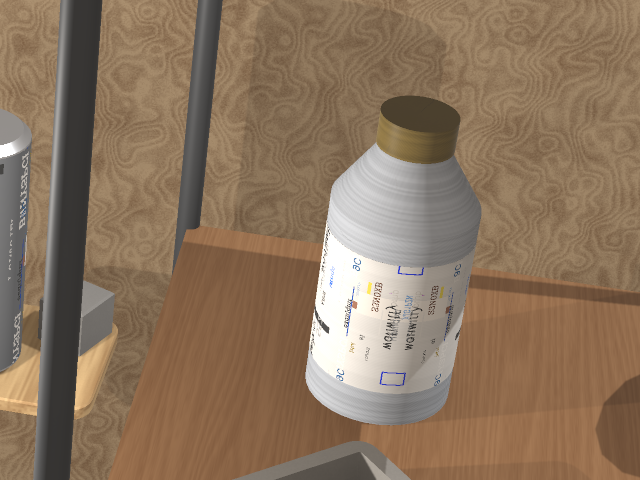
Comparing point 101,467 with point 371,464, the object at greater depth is point 101,467.
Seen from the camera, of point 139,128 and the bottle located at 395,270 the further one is point 139,128.
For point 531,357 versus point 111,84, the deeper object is point 111,84.
